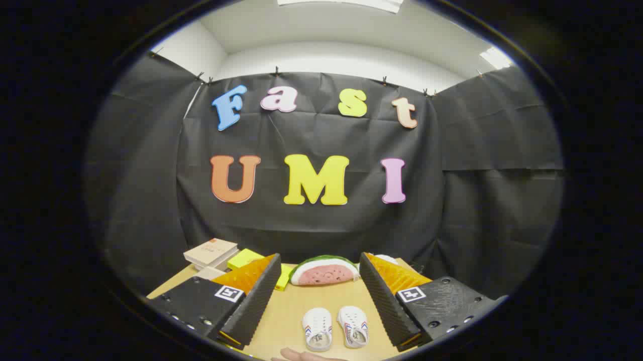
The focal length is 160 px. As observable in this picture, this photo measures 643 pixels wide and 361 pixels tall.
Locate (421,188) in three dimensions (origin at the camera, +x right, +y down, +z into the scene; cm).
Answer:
(61.3, 2.8, 91.1)

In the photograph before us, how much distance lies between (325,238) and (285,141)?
665mm

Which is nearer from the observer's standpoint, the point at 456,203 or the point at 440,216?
the point at 456,203

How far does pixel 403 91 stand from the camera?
3.224ft

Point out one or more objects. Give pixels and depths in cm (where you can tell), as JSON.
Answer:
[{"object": "watermelon-slice toy", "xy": [324, 271], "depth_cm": 55.9}, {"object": "wooden table", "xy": [296, 306]}, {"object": "yellow box", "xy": [245, 258], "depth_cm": 56.0}]

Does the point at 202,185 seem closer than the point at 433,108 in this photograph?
Yes

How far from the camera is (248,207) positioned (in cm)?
82.4

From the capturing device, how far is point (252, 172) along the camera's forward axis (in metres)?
0.850

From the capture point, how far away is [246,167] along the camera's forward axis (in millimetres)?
847

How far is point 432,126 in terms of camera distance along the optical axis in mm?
939

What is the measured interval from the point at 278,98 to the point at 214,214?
0.932 m

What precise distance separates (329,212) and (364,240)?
286 millimetres

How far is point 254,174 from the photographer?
33.46 inches

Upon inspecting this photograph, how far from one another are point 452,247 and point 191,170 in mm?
1786

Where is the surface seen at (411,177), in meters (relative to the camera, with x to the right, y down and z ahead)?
(0.533, -0.052, 0.918)

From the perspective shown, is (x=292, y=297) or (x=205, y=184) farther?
(x=205, y=184)

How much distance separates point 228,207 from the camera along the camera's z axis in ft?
2.636

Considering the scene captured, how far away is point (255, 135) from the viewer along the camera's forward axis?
0.870 metres
